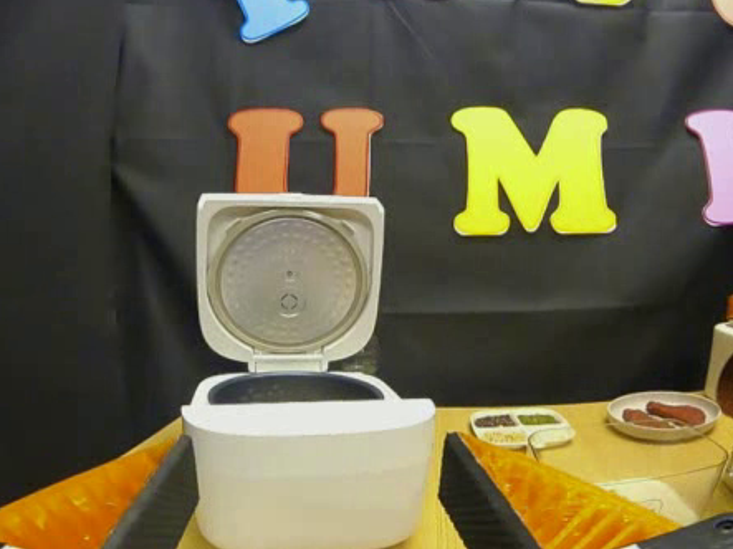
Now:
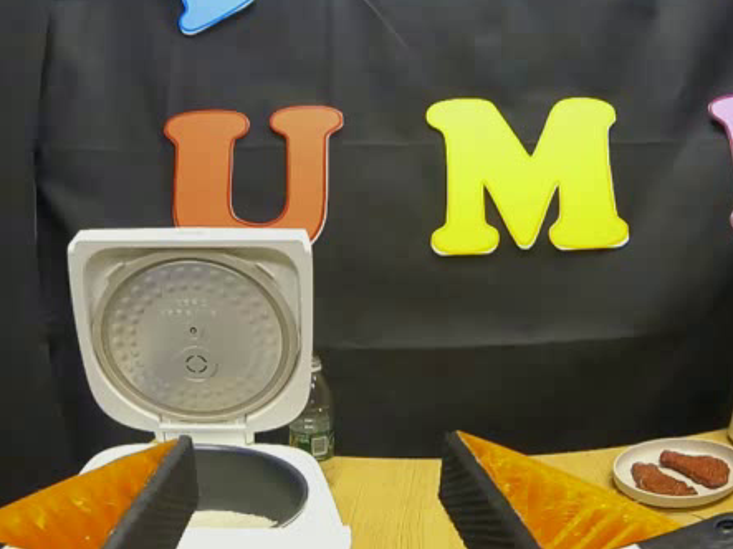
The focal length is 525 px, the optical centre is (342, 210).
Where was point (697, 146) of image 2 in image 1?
[676, 151]
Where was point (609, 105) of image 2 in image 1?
[602, 115]
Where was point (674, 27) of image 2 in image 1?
[661, 50]
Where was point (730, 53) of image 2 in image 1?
[709, 73]
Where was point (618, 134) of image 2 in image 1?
[609, 140]
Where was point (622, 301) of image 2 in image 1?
[612, 278]
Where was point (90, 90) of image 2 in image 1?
[159, 86]
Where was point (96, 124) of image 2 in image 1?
[165, 117]
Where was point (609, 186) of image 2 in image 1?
[601, 182]
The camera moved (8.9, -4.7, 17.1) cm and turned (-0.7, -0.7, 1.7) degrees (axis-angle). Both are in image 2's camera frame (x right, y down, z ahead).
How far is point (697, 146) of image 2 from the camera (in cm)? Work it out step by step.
Same point in image 1: (676, 151)
Lens distortion: too large to triangulate
Estimated depth ≈ 80.9 cm
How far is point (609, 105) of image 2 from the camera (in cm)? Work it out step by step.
Same point in image 1: (602, 115)
Lens distortion: too large to triangulate
Estimated depth ≈ 85.9 cm
